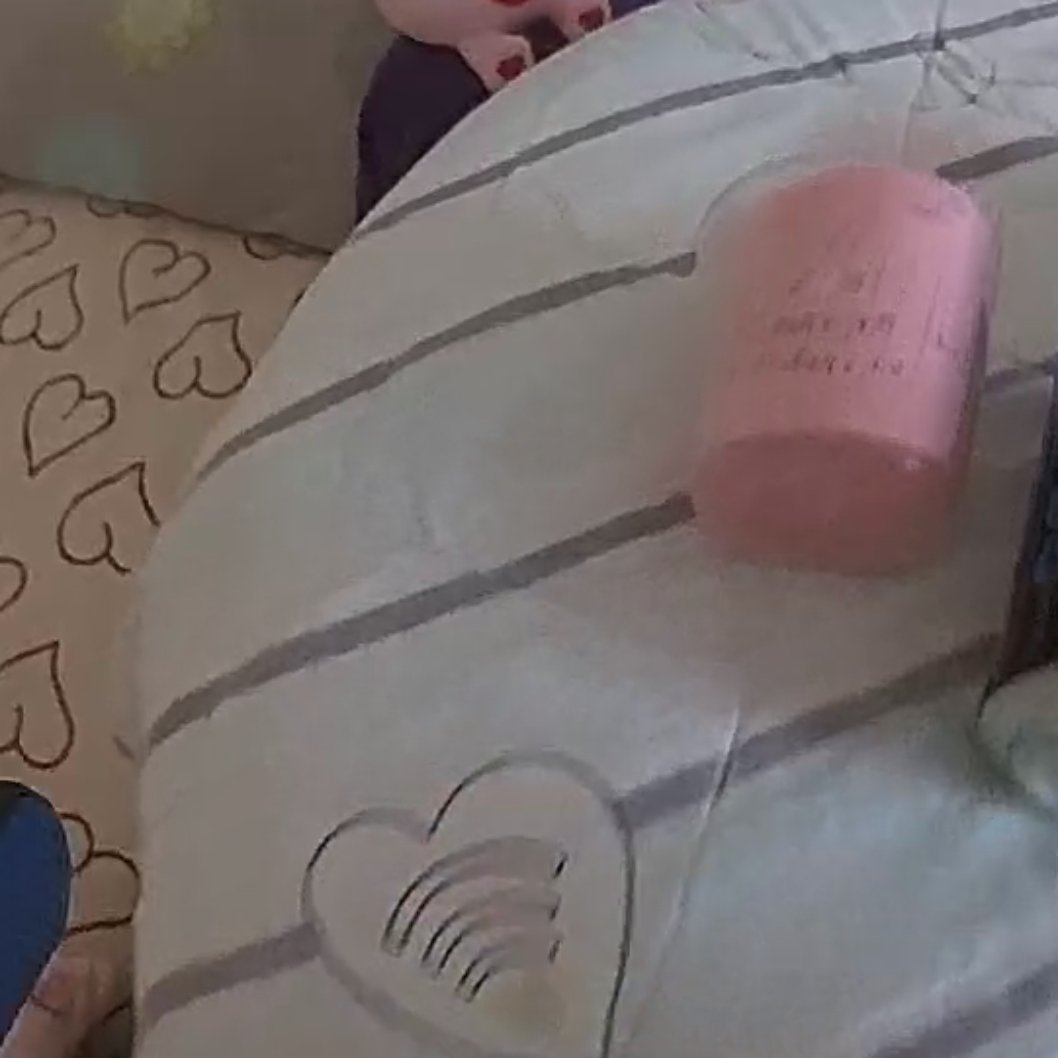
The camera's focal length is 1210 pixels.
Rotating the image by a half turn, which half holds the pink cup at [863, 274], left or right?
Left.

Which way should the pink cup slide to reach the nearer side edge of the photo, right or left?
Right.

